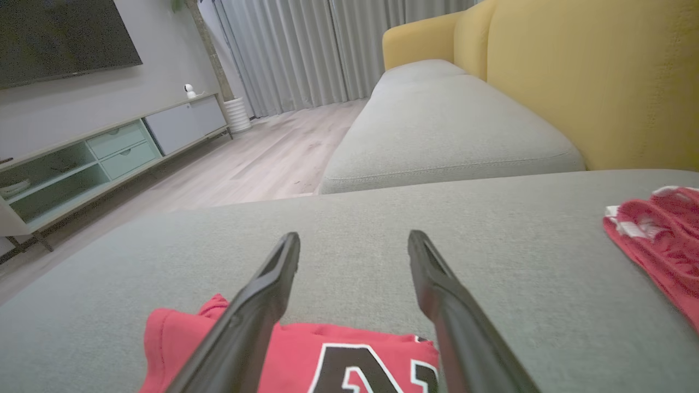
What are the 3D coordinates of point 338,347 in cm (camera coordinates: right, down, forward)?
(-0.7, 8.6, 17.7)

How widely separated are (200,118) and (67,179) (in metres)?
1.25

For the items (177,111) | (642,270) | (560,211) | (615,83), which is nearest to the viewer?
(642,270)

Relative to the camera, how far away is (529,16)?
2.484 ft

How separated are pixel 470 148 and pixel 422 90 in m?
0.66

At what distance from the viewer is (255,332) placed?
0.07 metres

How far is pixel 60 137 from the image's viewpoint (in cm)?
166.8

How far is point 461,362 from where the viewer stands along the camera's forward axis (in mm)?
61

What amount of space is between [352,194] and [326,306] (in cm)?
24.9

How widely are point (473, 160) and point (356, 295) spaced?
42.1 cm

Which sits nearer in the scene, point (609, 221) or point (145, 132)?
point (609, 221)

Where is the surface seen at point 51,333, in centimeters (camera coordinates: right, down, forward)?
(-35.0, 13.5, 29.4)

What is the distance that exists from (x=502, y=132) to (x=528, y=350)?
20.59 inches

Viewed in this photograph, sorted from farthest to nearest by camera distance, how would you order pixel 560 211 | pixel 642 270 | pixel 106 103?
pixel 106 103
pixel 560 211
pixel 642 270

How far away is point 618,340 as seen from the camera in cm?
16.7

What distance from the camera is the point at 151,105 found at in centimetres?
231.9

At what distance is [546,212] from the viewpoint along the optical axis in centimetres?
29.1

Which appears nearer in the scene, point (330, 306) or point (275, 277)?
point (275, 277)

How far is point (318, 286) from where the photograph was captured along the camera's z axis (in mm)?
258

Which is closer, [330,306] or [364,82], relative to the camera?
[330,306]

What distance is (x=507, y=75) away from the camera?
1.00 meters

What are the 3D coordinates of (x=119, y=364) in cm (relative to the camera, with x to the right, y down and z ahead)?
(-21.1, 13.4, 23.6)

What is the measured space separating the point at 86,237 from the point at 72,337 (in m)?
1.78
